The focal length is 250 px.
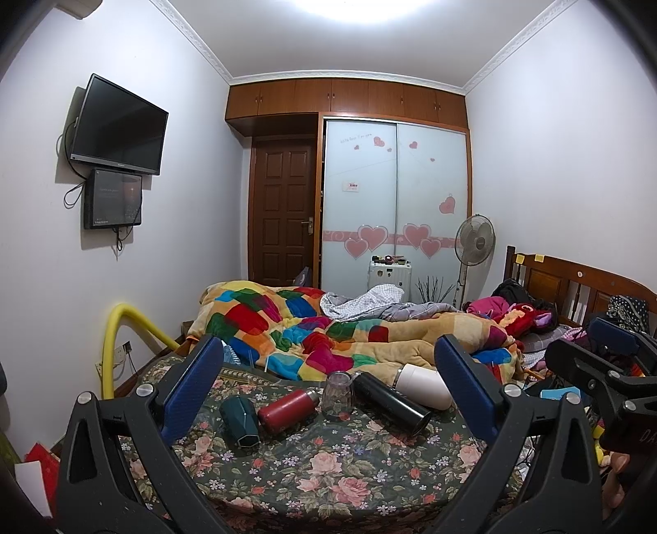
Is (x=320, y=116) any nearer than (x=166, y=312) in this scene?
No

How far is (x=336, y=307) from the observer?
1278 mm

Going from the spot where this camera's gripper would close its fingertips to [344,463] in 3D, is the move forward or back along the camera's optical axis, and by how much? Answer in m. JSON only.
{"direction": "forward", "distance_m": 0.214}

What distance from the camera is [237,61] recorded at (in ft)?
5.70

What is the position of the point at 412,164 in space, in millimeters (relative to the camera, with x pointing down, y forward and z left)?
(-975, 2240, -815)

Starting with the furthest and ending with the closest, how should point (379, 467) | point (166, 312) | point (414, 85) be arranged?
point (414, 85) → point (166, 312) → point (379, 467)

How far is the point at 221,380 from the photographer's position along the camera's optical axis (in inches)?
27.30

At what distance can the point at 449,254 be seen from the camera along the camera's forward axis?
2343 mm

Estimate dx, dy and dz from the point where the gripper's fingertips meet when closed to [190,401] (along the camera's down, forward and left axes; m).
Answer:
(0.017, -0.056, 0.052)

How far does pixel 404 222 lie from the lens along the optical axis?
2.34 m

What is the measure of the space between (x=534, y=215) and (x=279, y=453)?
1.87 meters

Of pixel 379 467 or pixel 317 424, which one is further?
pixel 317 424

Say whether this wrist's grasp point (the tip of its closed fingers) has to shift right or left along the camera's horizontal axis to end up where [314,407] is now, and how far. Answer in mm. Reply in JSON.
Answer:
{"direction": "left", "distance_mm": 30}

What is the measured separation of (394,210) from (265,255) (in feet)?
5.48

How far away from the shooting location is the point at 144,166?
1.10 m

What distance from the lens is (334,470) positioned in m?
0.33

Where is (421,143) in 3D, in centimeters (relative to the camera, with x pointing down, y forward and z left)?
(-120.4, 219.6, -92.3)

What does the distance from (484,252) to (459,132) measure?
1.33m

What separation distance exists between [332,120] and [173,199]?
1655 millimetres

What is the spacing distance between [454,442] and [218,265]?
8.363 ft

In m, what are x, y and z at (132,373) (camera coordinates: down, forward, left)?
(0.662, 1.080, 1.205)

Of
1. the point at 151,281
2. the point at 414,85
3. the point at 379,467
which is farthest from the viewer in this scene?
the point at 414,85

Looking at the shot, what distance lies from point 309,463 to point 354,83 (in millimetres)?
2828

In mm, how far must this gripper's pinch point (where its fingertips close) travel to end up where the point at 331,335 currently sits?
936

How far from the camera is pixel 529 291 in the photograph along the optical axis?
127.3 cm

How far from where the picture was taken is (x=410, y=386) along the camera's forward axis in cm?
47.9

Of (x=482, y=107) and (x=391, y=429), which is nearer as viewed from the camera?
(x=391, y=429)
